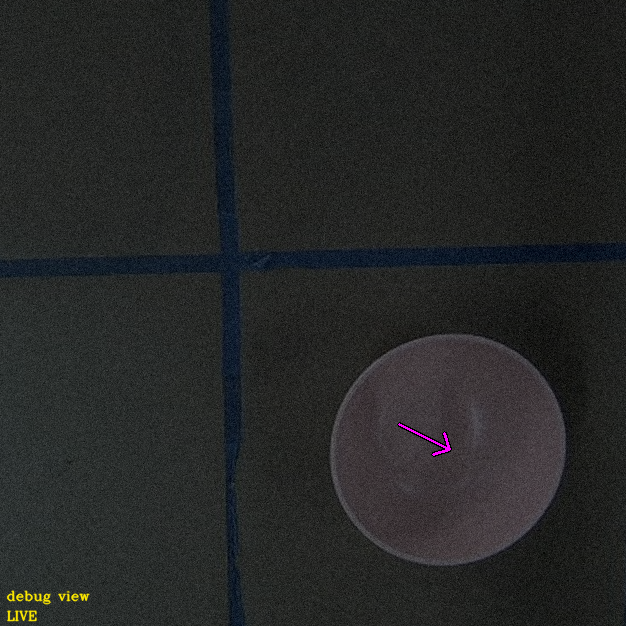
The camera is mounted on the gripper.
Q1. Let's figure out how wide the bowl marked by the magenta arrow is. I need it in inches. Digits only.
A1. 4.7

